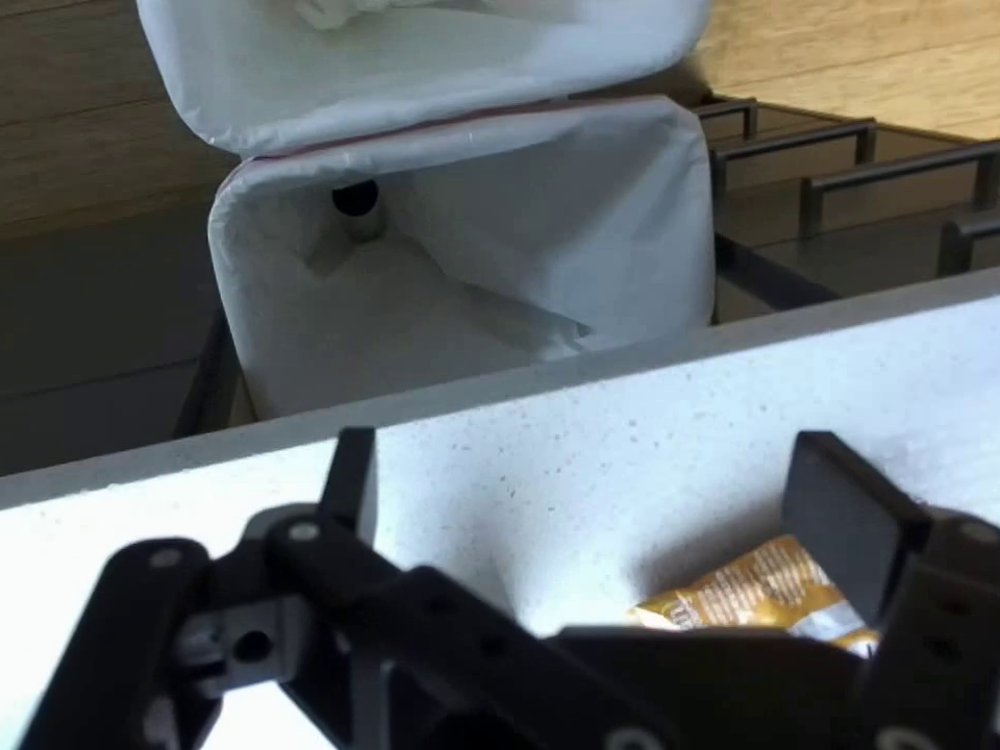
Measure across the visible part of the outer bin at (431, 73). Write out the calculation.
Actual size ~ 32.1 cm
Opposite edges: (164, 79), (634, 79)
Size in the image = 634 - 164 = 470 px
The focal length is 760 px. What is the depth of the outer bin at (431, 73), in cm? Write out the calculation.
Depth = focal length * actual size / size in the image = 760 * 32.1 / 470 = 51.9 cm
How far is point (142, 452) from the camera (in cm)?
39.9
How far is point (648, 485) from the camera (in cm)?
42.6
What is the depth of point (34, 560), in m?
0.385
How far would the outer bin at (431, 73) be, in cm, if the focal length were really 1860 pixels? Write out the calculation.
Depth = focal length * actual size / size in the image = 1860 * 32.1 / 470 = 127.0 cm
